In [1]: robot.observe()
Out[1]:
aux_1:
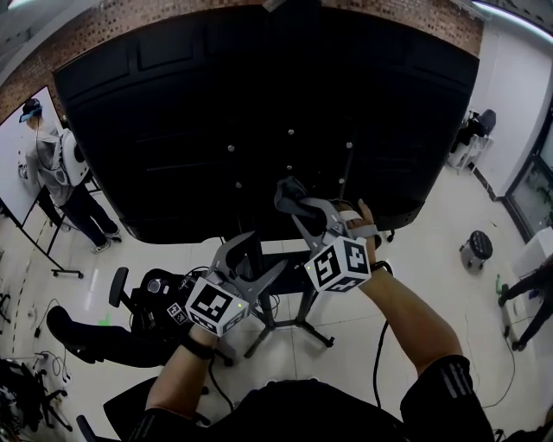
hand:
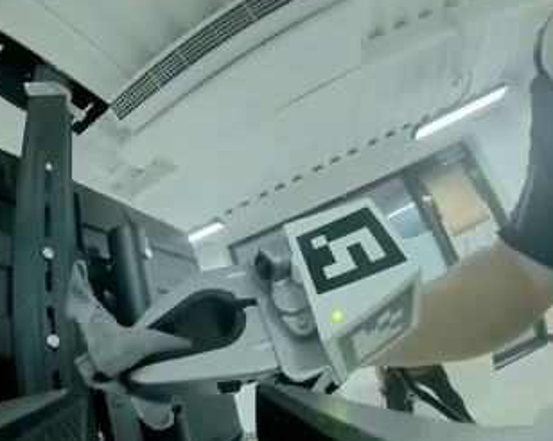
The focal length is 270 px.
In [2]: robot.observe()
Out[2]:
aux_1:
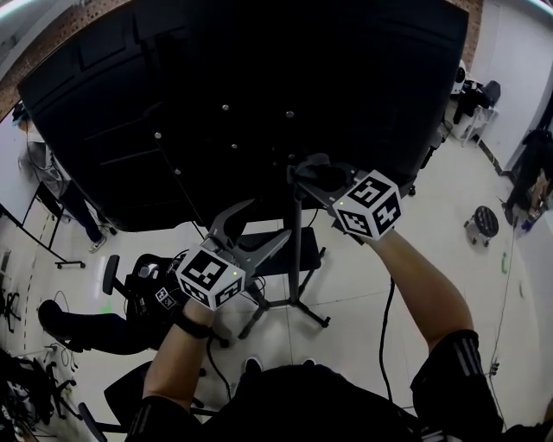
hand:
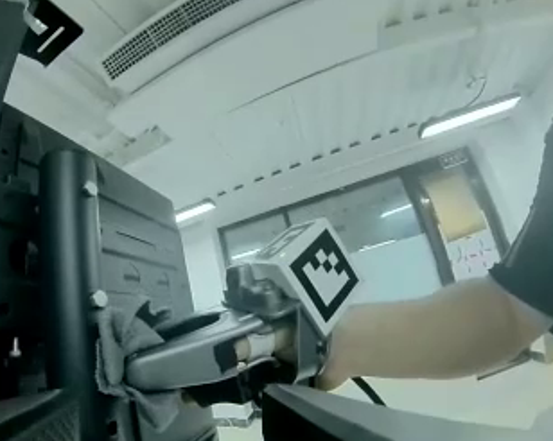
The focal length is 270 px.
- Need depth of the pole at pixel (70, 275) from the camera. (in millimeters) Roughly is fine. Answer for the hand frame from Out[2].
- Approximately 146 mm.
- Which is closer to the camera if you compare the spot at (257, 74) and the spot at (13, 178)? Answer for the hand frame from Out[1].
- The spot at (13, 178).
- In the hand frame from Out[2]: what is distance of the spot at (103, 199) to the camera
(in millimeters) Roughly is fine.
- Approximately 393 mm.
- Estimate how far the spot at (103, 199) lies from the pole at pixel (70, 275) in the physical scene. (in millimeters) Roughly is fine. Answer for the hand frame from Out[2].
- Approximately 296 mm.
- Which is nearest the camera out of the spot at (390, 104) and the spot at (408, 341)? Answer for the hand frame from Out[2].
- The spot at (408, 341).
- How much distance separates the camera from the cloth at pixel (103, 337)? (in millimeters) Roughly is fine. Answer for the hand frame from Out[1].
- Approximately 127 mm.
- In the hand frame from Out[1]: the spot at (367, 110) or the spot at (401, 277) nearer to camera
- The spot at (401, 277).
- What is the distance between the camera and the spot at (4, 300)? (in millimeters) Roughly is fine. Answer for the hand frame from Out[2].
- Approximately 117 mm.
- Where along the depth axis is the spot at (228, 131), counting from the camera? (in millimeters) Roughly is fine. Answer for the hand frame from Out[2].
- Approximately 2507 mm.
